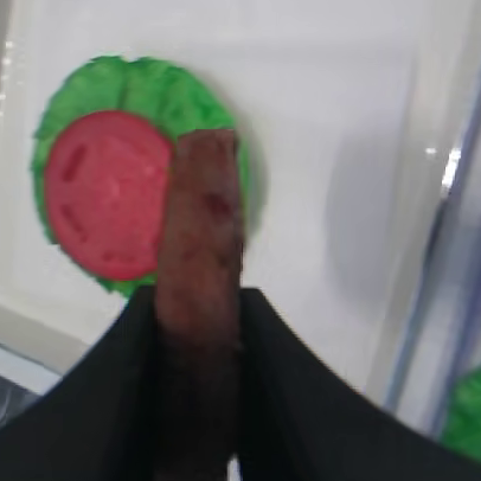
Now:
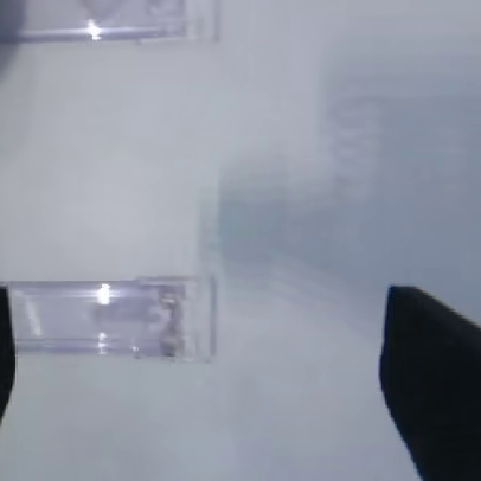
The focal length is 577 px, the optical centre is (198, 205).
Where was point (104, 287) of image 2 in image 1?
out of view
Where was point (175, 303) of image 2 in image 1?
out of view
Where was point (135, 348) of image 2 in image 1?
out of view
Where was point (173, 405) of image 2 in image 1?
out of view
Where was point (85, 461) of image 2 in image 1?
out of view
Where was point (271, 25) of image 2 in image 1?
out of view
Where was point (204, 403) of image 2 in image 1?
out of view
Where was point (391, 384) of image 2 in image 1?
on the gripper
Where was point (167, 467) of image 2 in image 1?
out of view
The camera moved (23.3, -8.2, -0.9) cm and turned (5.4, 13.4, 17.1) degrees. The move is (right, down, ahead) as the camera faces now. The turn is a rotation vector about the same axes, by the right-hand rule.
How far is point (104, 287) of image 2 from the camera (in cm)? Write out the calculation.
Same point in image 1: out of view, so can't triangulate
Depth ≈ 27.3 cm
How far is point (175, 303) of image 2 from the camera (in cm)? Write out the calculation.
Same point in image 1: out of view, so can't triangulate
Depth ≈ 27.0 cm
